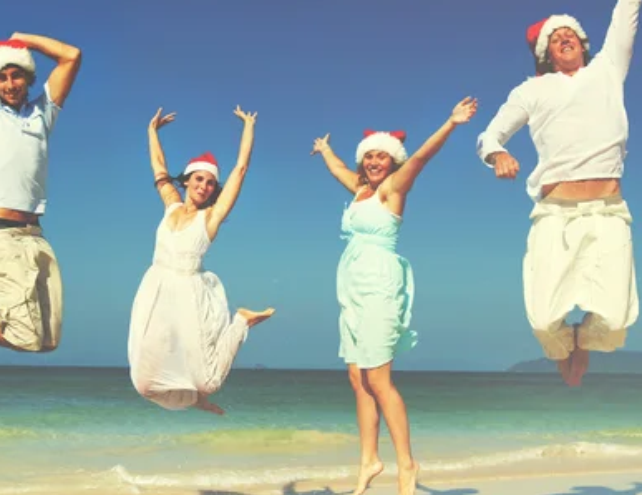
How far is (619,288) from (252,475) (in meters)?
6.97

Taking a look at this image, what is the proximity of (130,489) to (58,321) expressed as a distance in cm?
490

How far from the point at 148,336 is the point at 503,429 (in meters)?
17.0

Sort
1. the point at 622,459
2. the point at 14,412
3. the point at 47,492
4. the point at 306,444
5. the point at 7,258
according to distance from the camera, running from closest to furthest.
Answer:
the point at 7,258 → the point at 47,492 → the point at 622,459 → the point at 306,444 → the point at 14,412

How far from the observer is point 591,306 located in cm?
668

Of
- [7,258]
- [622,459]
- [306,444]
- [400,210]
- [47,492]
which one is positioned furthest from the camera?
[306,444]

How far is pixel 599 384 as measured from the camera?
6083 cm

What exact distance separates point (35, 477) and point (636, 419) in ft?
73.7

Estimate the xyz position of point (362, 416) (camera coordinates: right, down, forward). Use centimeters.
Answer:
(32, 131, 775)

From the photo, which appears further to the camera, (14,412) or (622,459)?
(14,412)

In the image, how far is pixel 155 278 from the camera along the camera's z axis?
7533 mm

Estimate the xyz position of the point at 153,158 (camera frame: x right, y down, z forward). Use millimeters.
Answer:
(-1341, -710, 7945)

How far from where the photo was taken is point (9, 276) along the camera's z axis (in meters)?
6.58

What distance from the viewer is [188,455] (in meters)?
15.5

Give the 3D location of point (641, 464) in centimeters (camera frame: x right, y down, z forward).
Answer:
(438, 297, 1378)

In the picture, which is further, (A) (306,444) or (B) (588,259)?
(A) (306,444)

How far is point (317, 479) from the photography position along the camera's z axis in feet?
39.4

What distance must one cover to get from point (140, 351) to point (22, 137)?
1857 mm

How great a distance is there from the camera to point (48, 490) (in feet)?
36.7

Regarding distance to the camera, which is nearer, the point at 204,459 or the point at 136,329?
the point at 136,329

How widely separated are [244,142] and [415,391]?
4443 cm

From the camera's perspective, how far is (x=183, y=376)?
742 cm

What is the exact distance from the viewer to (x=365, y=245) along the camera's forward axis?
25.2 feet
